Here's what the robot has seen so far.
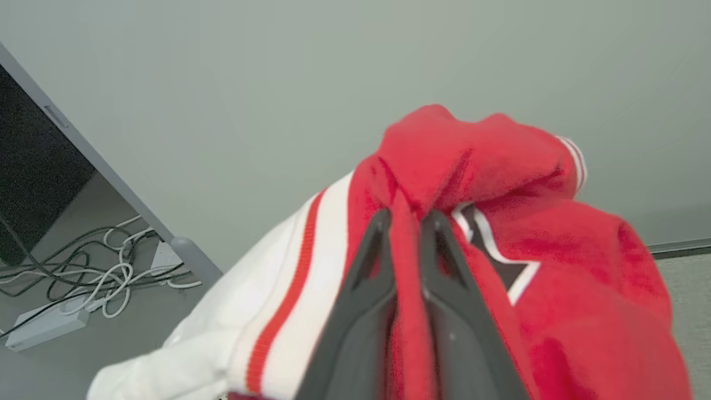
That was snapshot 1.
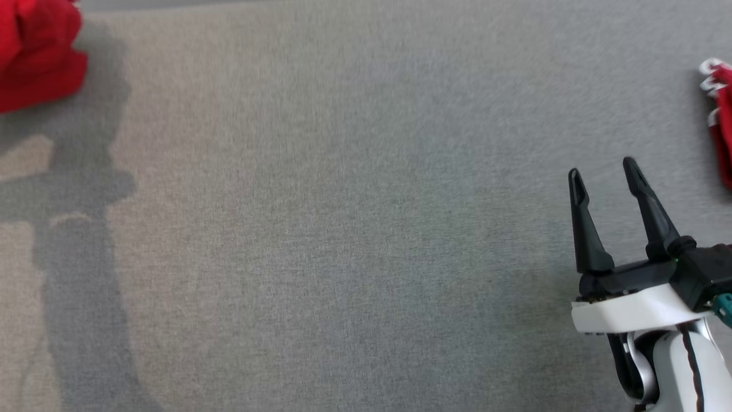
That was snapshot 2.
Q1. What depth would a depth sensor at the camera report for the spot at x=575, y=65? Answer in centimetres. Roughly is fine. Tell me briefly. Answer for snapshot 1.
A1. About 41 centimetres from the camera.

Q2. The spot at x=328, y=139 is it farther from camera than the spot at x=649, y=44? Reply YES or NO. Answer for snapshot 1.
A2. YES

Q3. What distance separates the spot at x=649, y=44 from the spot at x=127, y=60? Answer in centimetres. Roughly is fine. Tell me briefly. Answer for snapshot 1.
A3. About 54 centimetres.

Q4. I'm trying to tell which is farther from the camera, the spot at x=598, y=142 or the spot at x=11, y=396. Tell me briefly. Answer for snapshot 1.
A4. Farther: the spot at x=11, y=396

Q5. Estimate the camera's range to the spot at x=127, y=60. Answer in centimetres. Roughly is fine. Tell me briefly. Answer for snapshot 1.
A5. About 50 centimetres from the camera.

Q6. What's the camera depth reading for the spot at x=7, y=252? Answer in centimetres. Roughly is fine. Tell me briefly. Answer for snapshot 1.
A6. Estimated at 122 centimetres.

